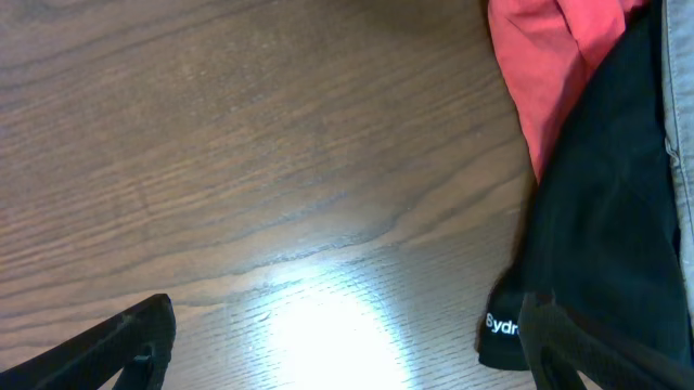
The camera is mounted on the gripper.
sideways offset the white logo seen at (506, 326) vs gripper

11.6 centimetres right, approximately.

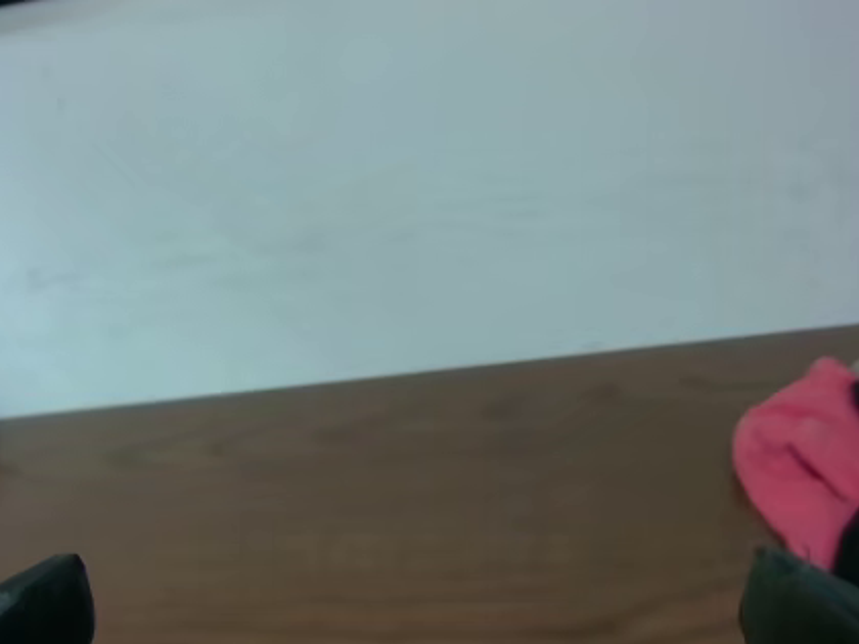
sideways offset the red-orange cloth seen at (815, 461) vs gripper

25.1 centimetres right, approximately.

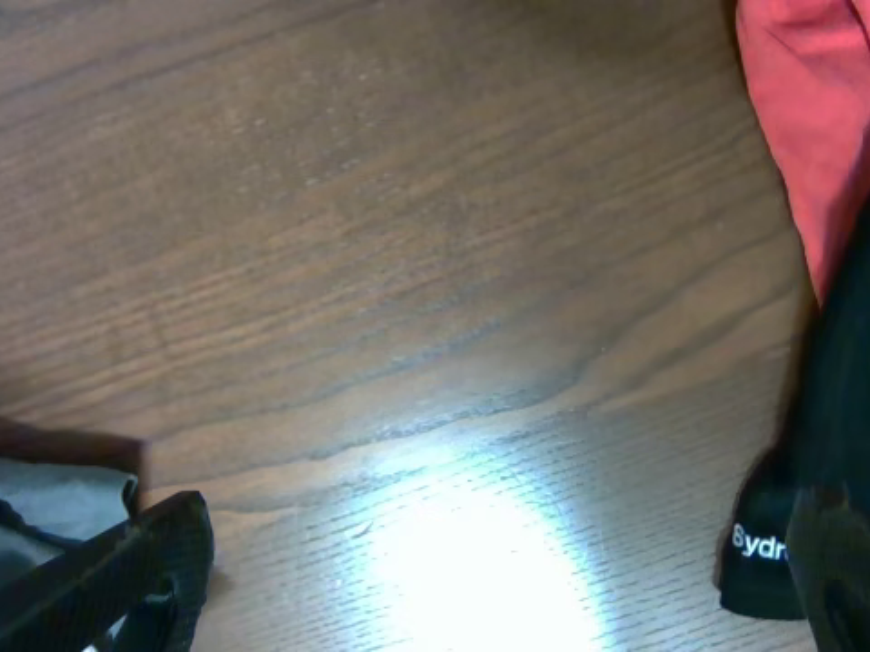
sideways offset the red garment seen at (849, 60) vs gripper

13.4 centimetres right, approximately.

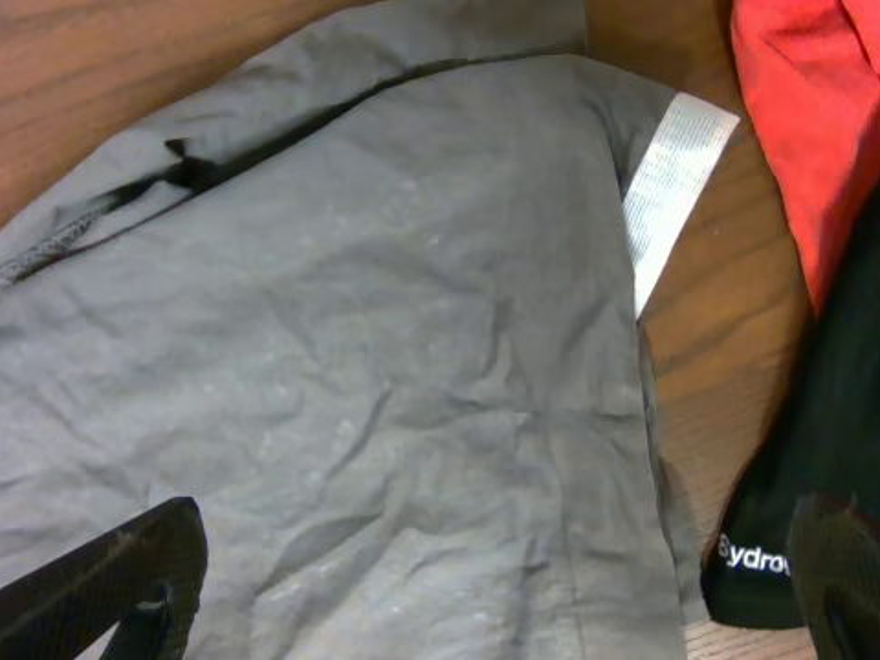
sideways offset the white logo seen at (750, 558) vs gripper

11.1 centimetres right, approximately.

